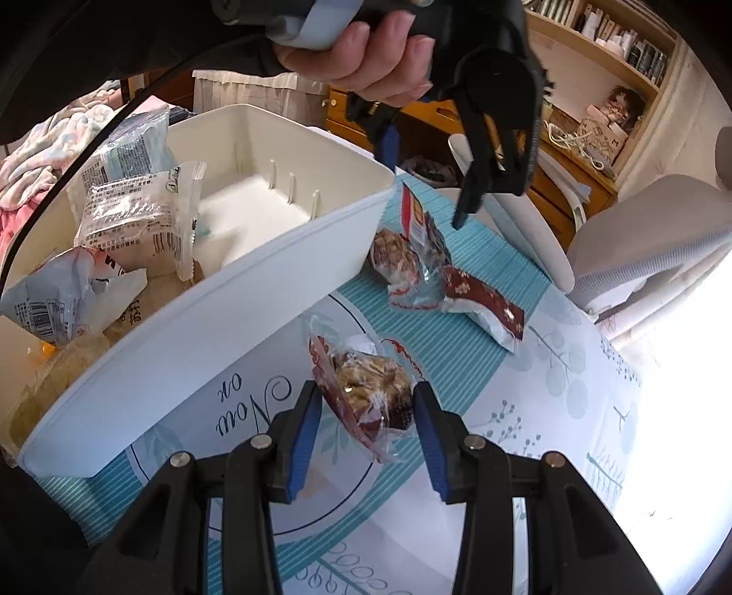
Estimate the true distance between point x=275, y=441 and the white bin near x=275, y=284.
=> about 8.8 cm
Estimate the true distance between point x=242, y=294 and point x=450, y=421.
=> about 10.6 cm
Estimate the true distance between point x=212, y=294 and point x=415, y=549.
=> about 18.4 cm
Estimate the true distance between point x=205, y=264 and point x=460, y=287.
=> about 21.6 cm
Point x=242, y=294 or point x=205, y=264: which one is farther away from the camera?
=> point x=205, y=264
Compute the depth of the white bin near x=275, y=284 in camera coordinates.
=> about 14.2 cm
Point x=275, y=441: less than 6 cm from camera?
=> no
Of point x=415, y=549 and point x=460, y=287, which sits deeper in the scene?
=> point x=460, y=287
